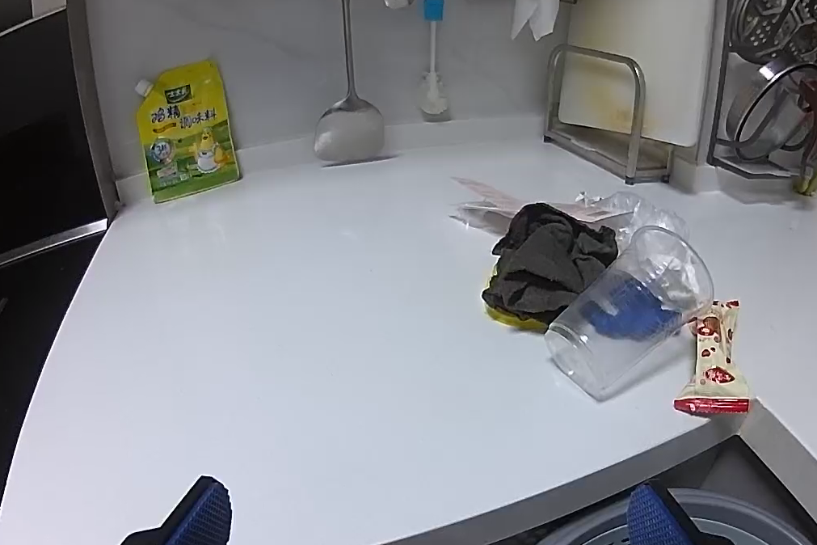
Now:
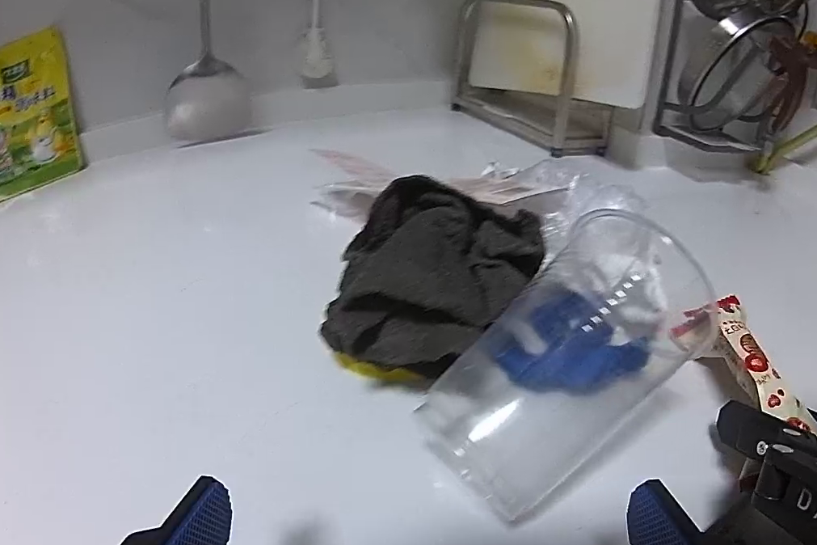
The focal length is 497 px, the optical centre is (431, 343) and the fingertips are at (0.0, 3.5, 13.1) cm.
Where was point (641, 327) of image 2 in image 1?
[680, 301]
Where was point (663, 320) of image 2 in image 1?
[694, 298]
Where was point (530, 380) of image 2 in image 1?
[608, 330]
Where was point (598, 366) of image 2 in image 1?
[652, 322]
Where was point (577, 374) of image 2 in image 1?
[638, 327]
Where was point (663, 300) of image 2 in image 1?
[695, 286]
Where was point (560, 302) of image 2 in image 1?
[626, 285]
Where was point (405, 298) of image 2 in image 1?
[538, 274]
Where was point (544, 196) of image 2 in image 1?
[617, 217]
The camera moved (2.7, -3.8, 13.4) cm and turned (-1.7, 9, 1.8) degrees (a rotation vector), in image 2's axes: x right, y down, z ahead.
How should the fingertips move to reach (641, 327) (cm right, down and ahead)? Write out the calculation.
Same point in image 1: (680, 301)
Lens distortion: too large to triangulate
Estimated depth: about 14.7 cm
Right of the camera: about 6.6 cm
Down from the camera: about -0.5 cm
From the fingertips = (right, down, depth) - fingertips = (6.6, -0.5, 14.7) - (0.0, 3.5, 13.1) = (6.6, -4.0, 1.6) cm
Between the fingers? no
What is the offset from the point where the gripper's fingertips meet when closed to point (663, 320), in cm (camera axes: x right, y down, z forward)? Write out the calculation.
Same point in image 1: (694, 298)
Lens distortion: too large to triangulate
Estimated depth: about 14.7 cm
Right of the camera: about 7.4 cm
Down from the camera: about -0.7 cm
From the fingertips = (right, down, depth) - fingertips = (7.4, -0.7, 14.7) - (0.0, 3.5, 13.1) = (7.4, -4.2, 1.6) cm
Between the fingers? no
